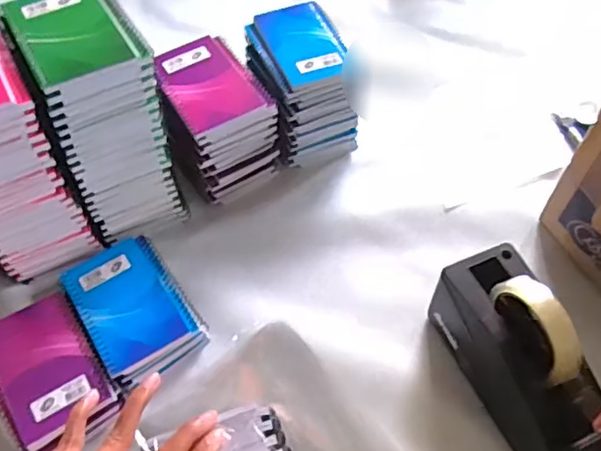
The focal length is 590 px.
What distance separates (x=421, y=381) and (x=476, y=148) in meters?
0.344

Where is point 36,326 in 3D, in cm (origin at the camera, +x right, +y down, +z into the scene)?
(-25.7, 9.9, 57.7)

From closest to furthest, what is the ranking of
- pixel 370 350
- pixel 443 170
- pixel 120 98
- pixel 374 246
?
1. pixel 120 98
2. pixel 370 350
3. pixel 374 246
4. pixel 443 170

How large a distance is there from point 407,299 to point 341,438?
15.9 centimetres

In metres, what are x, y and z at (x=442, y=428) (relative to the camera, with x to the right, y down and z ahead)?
(0.131, 0.188, 0.540)

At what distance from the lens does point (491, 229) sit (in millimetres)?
666

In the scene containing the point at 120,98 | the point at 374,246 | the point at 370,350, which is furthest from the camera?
the point at 374,246

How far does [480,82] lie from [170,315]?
0.534 m

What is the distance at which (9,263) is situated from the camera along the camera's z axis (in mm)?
595

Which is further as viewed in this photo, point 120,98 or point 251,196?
point 251,196

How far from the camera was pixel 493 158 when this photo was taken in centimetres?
76.0

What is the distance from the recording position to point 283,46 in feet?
2.210

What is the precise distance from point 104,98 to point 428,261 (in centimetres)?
36.5

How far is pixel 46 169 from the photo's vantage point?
0.536 m

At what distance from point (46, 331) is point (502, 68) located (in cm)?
67.3

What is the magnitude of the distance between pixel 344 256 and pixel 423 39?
1.305 feet

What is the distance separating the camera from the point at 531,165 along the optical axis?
74.5 centimetres

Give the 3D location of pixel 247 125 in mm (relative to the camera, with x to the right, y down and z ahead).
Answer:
(-56, -107, 629)

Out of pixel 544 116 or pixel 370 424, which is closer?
pixel 370 424

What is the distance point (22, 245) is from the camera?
586mm

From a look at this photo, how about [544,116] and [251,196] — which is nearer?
[251,196]

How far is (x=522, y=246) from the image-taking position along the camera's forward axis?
65.3 centimetres

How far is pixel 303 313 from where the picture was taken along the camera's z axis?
0.615 metres
